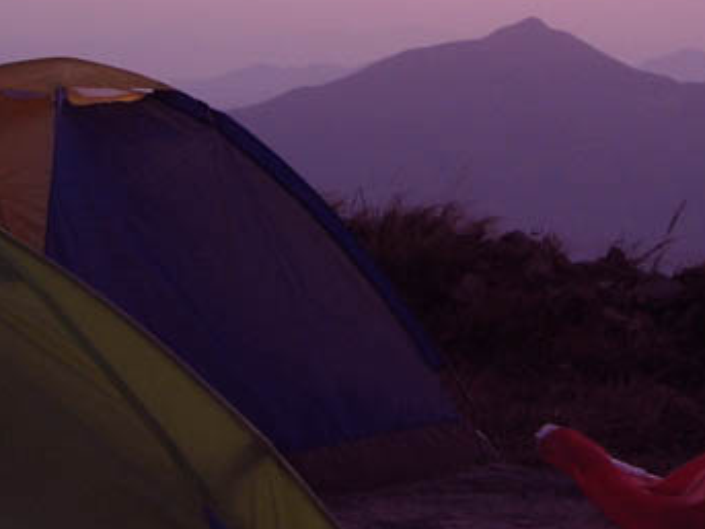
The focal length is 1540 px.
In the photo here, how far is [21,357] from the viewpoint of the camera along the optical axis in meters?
3.60

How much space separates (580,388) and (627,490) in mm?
3141

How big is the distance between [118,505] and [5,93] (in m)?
4.23

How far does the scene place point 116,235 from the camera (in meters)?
6.97

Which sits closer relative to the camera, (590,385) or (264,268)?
(264,268)

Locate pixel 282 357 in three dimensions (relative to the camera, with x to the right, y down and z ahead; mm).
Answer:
(-315, 421, 7132)

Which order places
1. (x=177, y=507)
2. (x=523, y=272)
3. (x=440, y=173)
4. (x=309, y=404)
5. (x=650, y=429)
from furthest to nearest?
(x=440, y=173) → (x=523, y=272) → (x=650, y=429) → (x=309, y=404) → (x=177, y=507)

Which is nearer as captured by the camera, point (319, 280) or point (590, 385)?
point (319, 280)

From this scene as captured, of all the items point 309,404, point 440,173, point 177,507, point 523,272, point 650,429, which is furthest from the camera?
point 440,173

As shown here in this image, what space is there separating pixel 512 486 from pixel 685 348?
9.80ft

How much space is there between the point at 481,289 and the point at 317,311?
310 centimetres

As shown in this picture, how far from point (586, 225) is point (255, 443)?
66.8 meters

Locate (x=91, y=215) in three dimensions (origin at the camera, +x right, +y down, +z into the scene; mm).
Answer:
(-1151, -222, 6972)

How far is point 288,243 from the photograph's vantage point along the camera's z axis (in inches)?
293

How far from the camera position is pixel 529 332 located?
10010 millimetres

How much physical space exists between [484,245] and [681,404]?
2.50 meters

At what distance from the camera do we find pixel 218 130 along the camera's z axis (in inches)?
295

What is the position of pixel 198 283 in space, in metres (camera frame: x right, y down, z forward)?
(-0.69, 0.08, 7.09)

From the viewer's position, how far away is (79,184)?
276 inches

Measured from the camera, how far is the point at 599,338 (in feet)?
32.4

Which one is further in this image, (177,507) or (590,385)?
(590,385)

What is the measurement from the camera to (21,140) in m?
7.11

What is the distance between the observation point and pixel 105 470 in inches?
137
